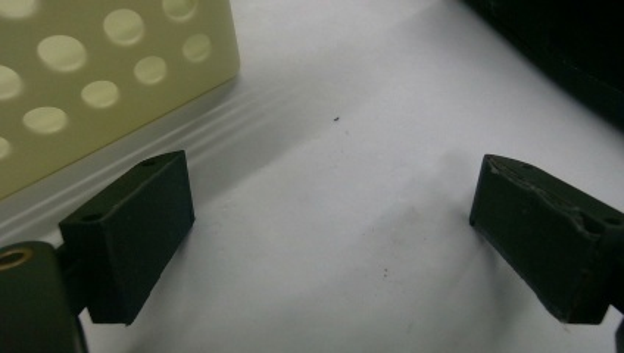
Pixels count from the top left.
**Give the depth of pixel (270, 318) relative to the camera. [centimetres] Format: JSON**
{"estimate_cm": 8.8}

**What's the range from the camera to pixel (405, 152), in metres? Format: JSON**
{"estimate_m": 0.110}

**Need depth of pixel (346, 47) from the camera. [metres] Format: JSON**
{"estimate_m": 0.131}

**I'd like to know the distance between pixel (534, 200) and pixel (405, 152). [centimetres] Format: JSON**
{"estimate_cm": 4.6}

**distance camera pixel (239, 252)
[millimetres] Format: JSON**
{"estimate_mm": 95}

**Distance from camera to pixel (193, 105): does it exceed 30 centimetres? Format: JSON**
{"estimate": false}

